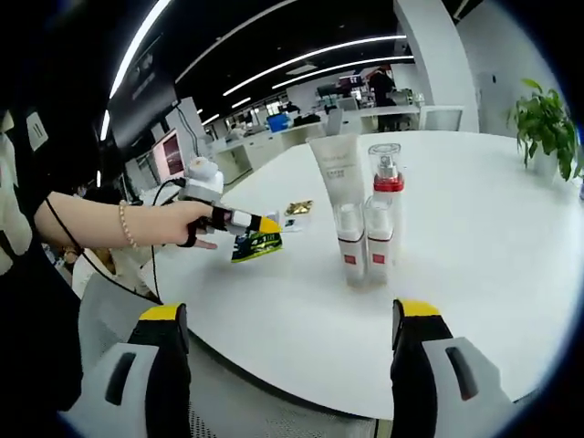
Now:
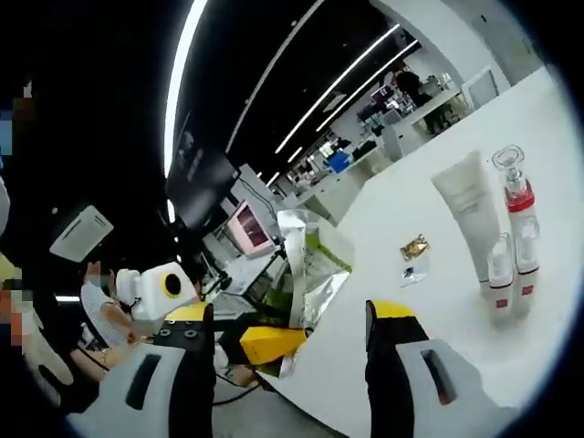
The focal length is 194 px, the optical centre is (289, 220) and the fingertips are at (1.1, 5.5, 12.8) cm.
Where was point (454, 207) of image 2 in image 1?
[323, 169]
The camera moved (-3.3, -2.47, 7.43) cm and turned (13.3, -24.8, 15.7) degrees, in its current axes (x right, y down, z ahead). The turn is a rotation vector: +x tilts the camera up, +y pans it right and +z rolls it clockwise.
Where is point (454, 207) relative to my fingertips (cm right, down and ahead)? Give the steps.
Match in image 1: (323, 169)
Lens distortion: too large to triangulate
Estimated depth ≈ 13.5 cm
Right of the camera ≈ 16.0 cm
Down from the camera ≈ -1.2 cm
From the fingertips = (right, down, depth) − fingertips = (16.0, -1.2, 13.5) − (1.1, 5.5, 12.8) = (14.9, -6.7, 0.7) cm
Between the fingers? no
